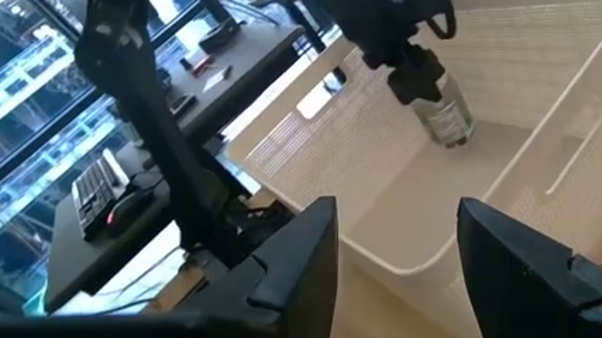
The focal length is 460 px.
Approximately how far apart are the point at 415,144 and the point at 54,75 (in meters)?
3.579

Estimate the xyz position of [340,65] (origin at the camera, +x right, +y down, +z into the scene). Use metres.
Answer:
(0.051, -0.131, 0.570)

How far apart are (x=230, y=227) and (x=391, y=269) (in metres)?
0.511

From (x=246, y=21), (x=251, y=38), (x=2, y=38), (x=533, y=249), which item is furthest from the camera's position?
(x=2, y=38)

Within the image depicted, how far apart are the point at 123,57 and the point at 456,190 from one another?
16.40 inches

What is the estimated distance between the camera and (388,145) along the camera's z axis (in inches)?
24.93

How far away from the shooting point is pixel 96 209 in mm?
1155

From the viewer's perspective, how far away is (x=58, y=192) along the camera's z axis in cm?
373.5

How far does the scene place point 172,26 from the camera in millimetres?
3364

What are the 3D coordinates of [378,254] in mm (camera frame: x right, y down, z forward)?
(98, 105, 571)

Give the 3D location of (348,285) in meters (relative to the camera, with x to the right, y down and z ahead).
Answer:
(0.064, 0.149, 0.602)

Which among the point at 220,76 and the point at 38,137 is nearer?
the point at 220,76

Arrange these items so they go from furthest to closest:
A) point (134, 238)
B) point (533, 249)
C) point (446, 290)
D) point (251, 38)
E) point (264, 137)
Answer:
point (251, 38) > point (134, 238) > point (264, 137) > point (446, 290) > point (533, 249)

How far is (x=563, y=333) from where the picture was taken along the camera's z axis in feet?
0.195

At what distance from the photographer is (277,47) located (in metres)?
1.030

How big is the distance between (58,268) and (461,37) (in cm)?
101.8

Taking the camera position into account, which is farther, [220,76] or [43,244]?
[43,244]

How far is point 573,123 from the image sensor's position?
0.996 ft

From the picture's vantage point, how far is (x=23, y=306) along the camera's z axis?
366.3 centimetres

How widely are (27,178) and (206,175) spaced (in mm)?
3494

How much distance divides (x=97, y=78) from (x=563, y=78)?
0.500 m

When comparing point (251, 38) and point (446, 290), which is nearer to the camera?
point (446, 290)

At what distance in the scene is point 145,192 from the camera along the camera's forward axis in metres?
1.062
